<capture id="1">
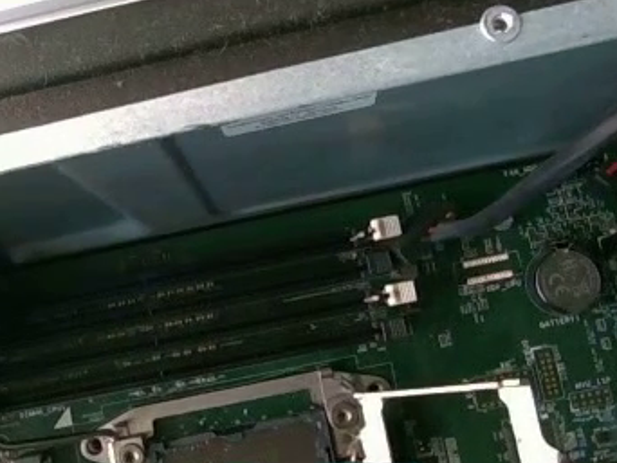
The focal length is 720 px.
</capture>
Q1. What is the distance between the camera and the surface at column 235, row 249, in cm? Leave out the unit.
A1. 23.8

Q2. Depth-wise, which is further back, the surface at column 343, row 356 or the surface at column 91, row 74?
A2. surface at column 343, row 356

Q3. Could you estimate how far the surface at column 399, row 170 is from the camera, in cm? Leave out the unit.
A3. 22.5

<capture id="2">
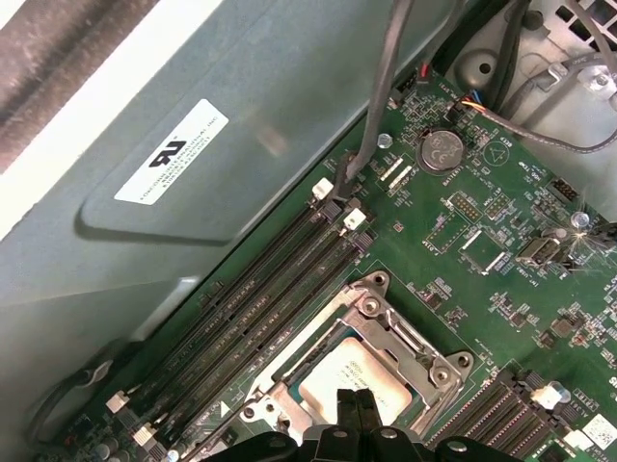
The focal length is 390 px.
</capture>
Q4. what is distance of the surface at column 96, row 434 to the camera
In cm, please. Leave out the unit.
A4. 20.1

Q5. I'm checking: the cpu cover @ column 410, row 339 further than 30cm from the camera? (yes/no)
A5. no

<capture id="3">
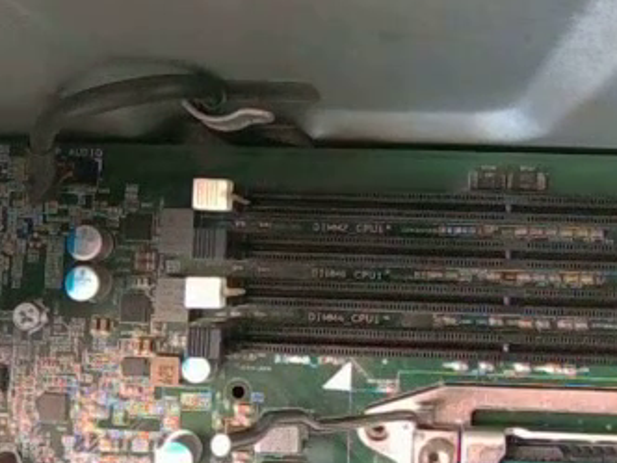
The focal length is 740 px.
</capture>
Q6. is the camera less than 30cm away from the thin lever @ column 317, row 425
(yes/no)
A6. yes

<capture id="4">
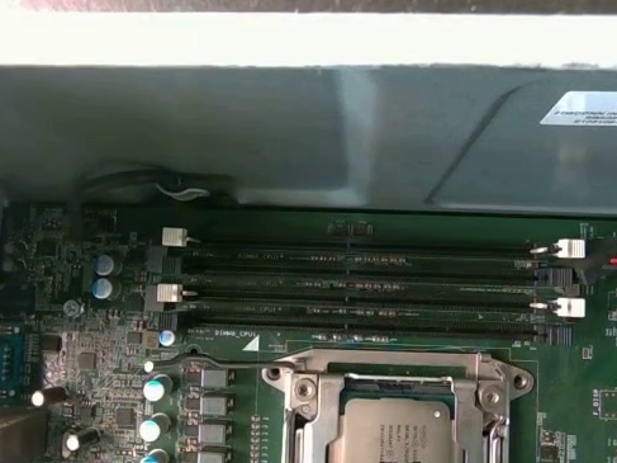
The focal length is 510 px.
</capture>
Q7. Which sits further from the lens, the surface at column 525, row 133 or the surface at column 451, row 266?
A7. surface at column 451, row 266

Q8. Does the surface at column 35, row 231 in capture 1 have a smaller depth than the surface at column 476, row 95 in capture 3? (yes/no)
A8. no

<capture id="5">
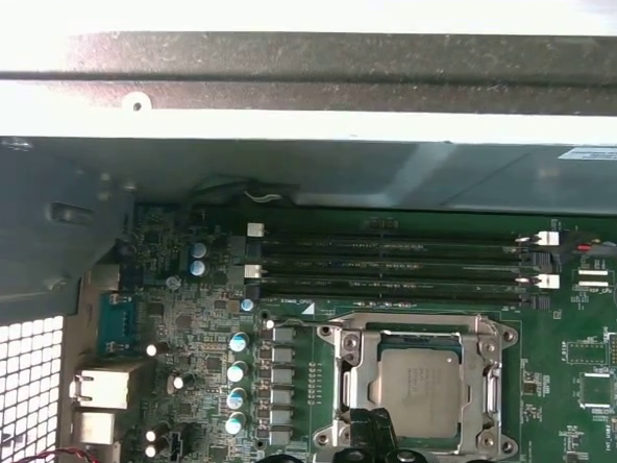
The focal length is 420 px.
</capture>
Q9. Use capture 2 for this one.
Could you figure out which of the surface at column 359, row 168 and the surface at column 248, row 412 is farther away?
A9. surface at column 248, row 412

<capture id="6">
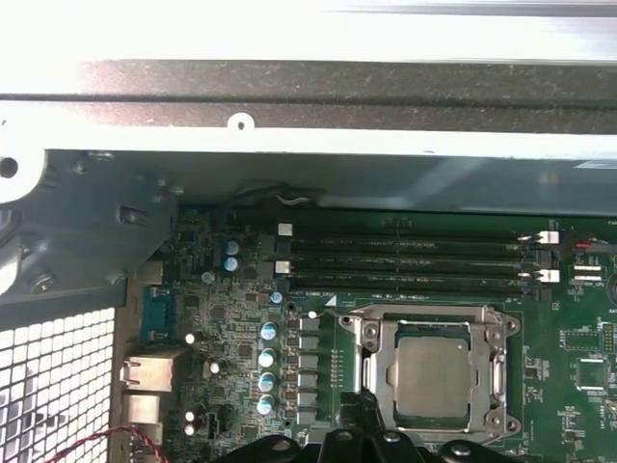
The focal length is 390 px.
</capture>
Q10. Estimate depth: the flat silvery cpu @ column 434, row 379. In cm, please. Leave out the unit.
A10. 20.9

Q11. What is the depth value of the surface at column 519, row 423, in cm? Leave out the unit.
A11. 21.2

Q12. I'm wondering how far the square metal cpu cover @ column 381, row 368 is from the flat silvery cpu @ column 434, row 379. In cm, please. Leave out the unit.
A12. 3.0

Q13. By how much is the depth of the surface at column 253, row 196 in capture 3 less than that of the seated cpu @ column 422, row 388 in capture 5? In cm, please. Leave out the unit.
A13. 3.2

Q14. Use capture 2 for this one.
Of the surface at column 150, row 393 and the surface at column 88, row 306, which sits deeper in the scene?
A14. surface at column 150, row 393

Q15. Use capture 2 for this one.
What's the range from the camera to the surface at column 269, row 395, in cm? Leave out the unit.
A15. 18.6

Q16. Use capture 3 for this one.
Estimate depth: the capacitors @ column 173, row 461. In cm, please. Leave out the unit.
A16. 16.5

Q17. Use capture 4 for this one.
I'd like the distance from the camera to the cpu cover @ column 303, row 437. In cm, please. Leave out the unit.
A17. 18.4

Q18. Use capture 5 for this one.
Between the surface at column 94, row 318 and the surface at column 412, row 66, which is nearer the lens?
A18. surface at column 412, row 66

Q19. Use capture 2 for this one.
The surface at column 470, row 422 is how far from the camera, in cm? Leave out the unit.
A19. 18.0

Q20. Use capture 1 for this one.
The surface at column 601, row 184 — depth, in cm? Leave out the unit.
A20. 24.6

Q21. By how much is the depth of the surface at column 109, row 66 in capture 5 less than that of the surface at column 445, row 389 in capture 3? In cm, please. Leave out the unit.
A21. 9.2

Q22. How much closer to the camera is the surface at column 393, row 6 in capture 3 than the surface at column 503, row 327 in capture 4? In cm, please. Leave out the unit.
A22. 8.6

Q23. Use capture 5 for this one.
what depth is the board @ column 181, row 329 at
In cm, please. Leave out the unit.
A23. 22.0

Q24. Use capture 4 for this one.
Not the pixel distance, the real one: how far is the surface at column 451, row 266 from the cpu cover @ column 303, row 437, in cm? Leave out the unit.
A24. 8.5

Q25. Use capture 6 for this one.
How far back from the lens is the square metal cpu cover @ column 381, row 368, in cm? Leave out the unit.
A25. 21.0

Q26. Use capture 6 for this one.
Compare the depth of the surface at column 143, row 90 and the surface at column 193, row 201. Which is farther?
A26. surface at column 193, row 201

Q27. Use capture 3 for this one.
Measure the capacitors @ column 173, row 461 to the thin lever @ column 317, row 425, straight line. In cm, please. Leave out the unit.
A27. 3.2

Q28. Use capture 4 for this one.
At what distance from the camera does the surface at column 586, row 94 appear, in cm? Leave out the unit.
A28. 8.2

